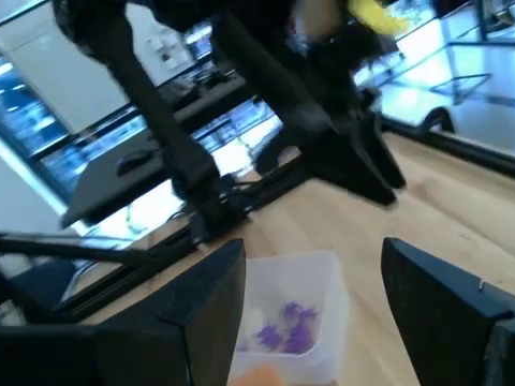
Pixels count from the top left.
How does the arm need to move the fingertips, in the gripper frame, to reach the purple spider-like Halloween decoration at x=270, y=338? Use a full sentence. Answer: Expressed in the hand's own frame, the displacement to the purple spider-like Halloween decoration at x=270, y=338 is 2.9 cm to the left, 24.9 cm down and 22.7 cm forward.
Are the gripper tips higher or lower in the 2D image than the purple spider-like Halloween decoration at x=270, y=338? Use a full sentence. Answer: The gripper tips are higher in the 2D image.
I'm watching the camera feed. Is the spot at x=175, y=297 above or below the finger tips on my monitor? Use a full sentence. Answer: In the picture, the spot at x=175, y=297 is below the finger tips.
